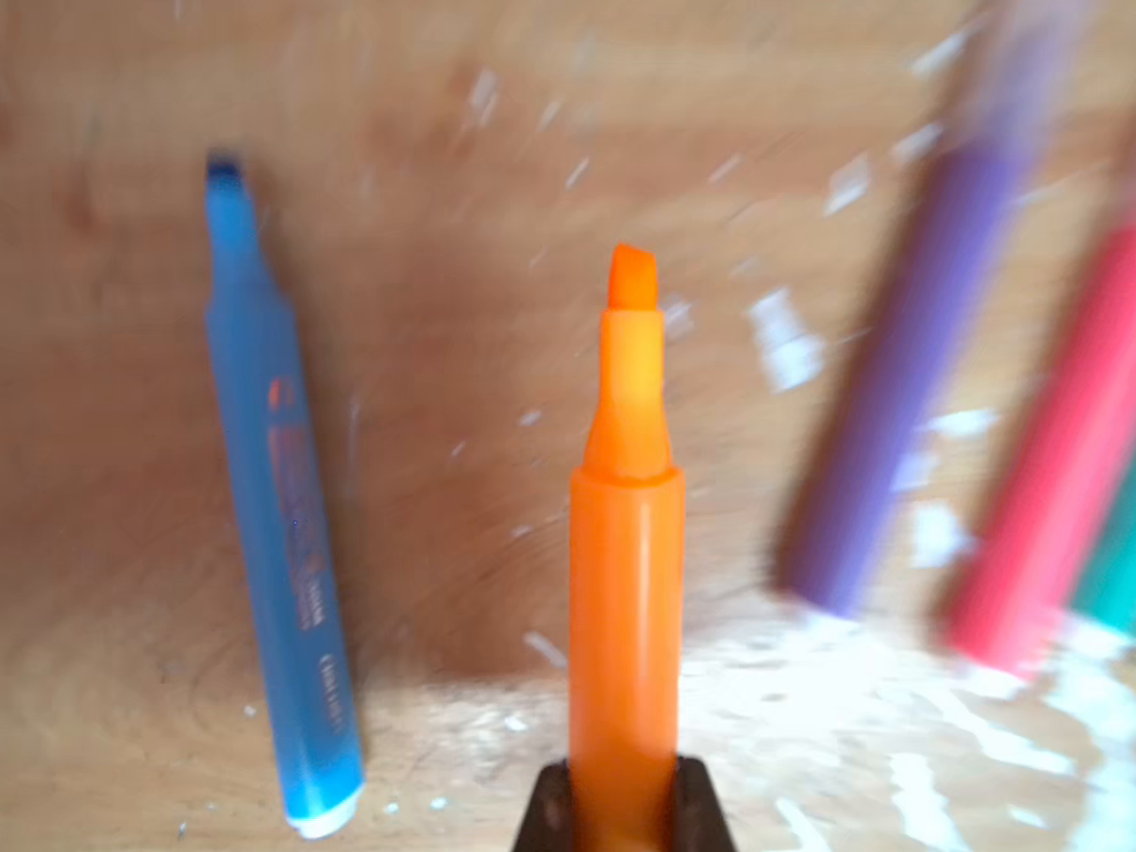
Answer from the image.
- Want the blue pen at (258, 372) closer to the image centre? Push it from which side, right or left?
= left
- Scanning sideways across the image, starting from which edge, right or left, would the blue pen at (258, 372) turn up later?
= right
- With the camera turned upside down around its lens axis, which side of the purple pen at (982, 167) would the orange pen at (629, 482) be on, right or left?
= right
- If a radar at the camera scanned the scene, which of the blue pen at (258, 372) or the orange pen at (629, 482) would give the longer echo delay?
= the blue pen
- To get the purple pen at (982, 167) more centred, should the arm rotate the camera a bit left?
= no
